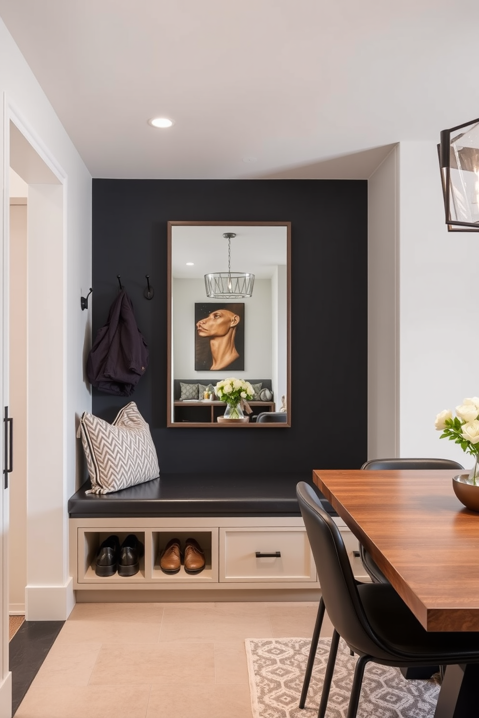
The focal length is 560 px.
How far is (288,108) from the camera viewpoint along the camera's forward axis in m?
2.71

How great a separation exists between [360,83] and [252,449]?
2.27m

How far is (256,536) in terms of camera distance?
310cm

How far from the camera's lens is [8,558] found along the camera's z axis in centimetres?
203

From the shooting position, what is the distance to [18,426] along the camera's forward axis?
296 centimetres

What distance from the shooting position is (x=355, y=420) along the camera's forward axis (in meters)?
3.76

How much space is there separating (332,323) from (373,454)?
0.90 meters

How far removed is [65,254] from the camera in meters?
2.96

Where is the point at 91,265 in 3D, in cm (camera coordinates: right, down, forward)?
(-97, -61, 370)

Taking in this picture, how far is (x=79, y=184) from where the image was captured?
3.32 meters

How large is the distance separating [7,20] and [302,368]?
2507 mm

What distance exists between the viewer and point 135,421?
3.52 meters

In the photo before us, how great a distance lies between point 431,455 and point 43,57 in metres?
2.71

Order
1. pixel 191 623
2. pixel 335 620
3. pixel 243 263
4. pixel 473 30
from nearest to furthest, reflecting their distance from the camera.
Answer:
pixel 335 620 < pixel 473 30 < pixel 191 623 < pixel 243 263

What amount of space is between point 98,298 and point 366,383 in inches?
73.7

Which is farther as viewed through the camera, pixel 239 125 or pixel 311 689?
pixel 239 125

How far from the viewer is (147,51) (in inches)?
87.0

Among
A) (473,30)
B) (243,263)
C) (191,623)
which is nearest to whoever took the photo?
(473,30)

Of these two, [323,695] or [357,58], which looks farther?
[357,58]

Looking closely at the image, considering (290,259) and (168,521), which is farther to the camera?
(290,259)

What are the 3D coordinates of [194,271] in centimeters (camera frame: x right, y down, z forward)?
(-29, -57, 370)

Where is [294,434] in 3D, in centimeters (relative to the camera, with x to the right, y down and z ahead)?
(37, 51, 375)

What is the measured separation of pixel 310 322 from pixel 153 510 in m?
1.59
